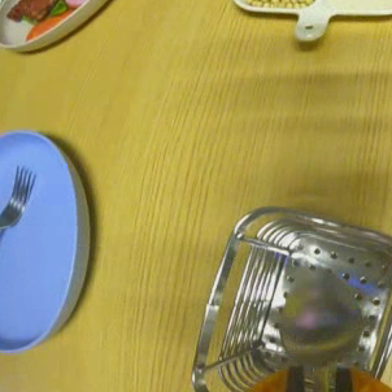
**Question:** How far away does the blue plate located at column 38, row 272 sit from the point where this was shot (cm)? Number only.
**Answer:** 34.8

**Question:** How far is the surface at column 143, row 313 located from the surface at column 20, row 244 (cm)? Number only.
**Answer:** 14.8

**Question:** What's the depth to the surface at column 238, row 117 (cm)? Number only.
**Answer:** 30.7

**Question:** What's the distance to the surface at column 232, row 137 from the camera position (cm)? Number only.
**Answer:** 30.4

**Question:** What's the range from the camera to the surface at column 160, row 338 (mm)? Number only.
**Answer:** 290

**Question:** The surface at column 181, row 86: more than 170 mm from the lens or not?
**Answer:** yes

